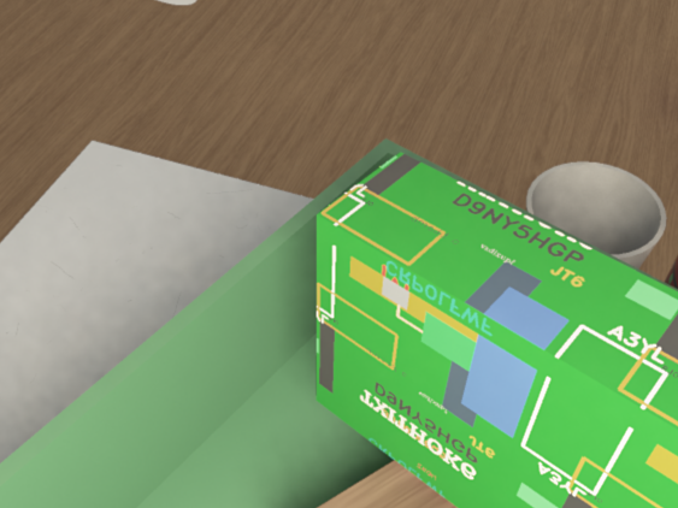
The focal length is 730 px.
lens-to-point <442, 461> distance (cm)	37.6
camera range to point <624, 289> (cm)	30.4
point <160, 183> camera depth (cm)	63.4
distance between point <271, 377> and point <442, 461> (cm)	16.2
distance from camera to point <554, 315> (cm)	29.3
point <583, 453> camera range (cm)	29.8
